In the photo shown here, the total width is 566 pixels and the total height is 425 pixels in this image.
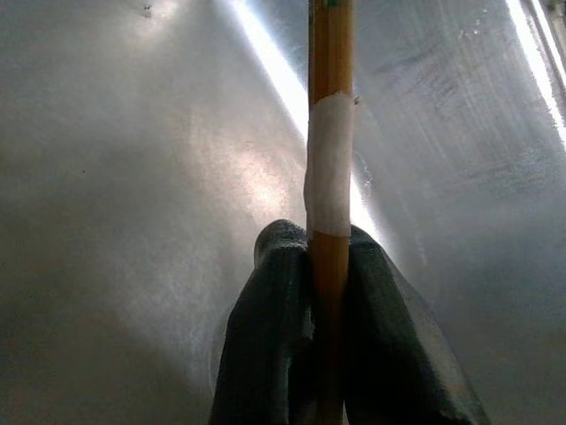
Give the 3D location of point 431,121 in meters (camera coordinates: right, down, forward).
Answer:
(0.111, -0.063, 0.264)

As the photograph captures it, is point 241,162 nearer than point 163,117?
No

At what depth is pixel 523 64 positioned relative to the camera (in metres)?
0.221

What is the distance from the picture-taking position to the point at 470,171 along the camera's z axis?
0.882 feet

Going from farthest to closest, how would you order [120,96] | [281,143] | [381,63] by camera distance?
[281,143]
[381,63]
[120,96]

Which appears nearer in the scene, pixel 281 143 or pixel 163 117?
pixel 163 117

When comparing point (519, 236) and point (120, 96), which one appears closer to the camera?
point (120, 96)

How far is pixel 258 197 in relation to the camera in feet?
0.903

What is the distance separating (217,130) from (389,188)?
15.7 centimetres

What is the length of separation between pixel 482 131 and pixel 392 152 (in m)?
0.068

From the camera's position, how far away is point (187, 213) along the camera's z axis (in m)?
0.240

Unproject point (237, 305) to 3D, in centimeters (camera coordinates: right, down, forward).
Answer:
(-0.8, 1.8, 6.6)

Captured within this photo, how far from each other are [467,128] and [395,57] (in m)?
0.073

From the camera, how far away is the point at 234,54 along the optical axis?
0.277 m

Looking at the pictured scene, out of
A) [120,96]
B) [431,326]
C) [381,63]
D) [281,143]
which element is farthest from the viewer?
[281,143]

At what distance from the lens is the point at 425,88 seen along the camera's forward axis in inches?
9.97

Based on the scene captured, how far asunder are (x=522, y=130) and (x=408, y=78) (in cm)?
8.5

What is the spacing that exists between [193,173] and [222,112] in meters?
0.055

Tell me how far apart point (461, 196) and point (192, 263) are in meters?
0.215

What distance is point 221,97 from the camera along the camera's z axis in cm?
26.6

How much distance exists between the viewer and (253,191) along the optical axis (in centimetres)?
27.3

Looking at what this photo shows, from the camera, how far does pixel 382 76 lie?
26.3cm

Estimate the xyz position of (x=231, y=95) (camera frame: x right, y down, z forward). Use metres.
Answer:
(-0.039, -0.085, 0.271)
